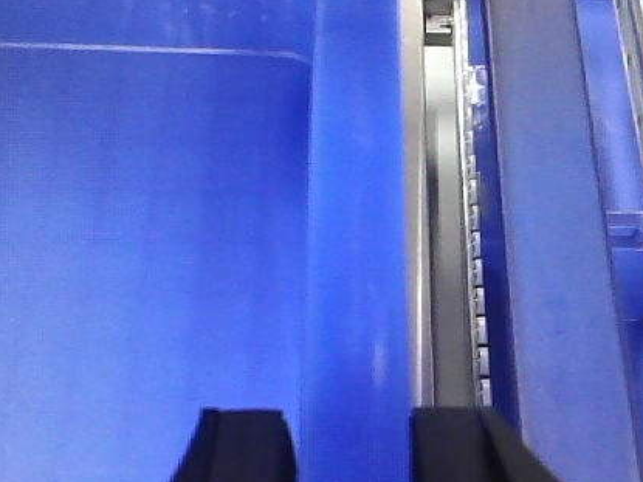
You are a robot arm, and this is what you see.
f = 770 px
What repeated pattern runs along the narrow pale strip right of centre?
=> It has a row of small, evenly repeated segments along its length.
The blue bin seen at (79, 296) is it farther from camera than the point at (380, 222)?
=> Yes.
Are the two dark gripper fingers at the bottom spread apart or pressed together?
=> They are spread apart, with a gap between them.
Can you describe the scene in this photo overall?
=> The view looks down at smooth blue surfaces that resemble bins or trays, with a metal strip and a narrow segmented track running between them. Two dark gripper fingers reach in from the bottom edge.
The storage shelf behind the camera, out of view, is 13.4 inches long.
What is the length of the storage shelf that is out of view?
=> 13.4 inches
